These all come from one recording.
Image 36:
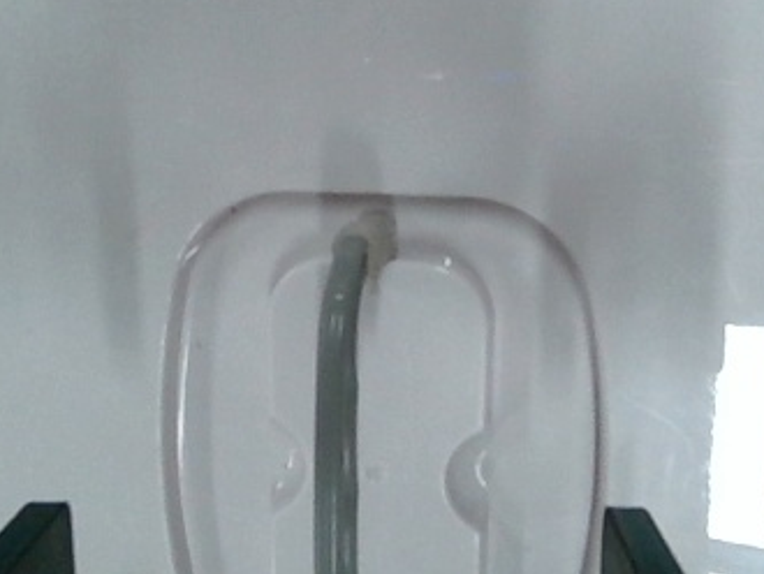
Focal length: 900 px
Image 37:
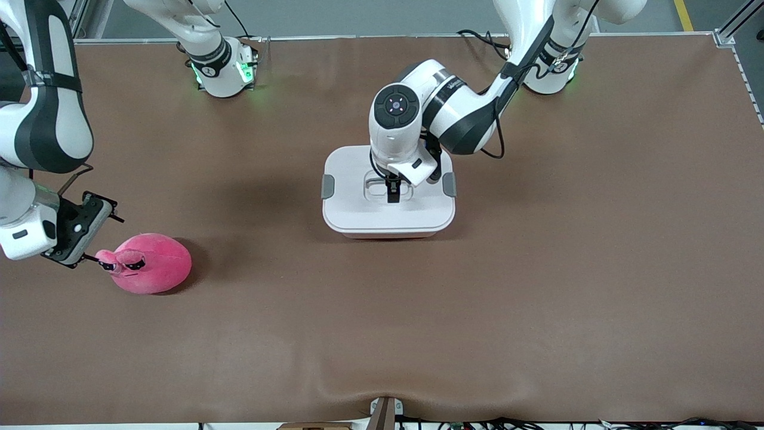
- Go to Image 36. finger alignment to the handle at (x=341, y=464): Right 0.0 centimetres / up 1.4 centimetres.
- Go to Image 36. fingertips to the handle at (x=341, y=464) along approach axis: 0.9 centimetres.
